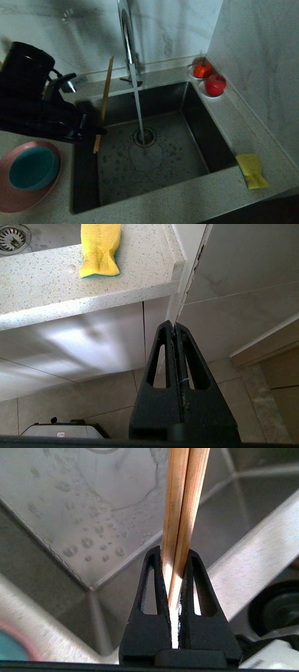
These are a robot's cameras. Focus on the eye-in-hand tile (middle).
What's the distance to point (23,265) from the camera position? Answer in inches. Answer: Approximately 12.5 inches
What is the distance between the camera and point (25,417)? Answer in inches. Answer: Approximately 43.5 inches
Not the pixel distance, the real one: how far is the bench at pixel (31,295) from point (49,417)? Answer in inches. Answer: Approximately 40.2 inches
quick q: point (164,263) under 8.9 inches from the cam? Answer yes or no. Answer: No
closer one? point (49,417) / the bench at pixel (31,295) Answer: The bench at pixel (31,295)
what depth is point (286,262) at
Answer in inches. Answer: Approximately 11.7 inches
